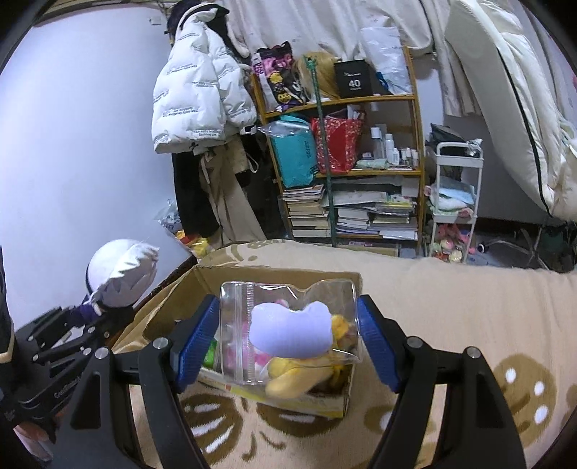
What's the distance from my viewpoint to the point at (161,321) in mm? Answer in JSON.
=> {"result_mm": 248}
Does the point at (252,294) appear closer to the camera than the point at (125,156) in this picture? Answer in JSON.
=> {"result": true}
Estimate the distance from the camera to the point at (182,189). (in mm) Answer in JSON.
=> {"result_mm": 960}
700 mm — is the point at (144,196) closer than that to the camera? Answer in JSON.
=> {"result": false}
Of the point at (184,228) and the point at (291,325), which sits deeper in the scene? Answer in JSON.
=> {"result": "point at (184,228)"}
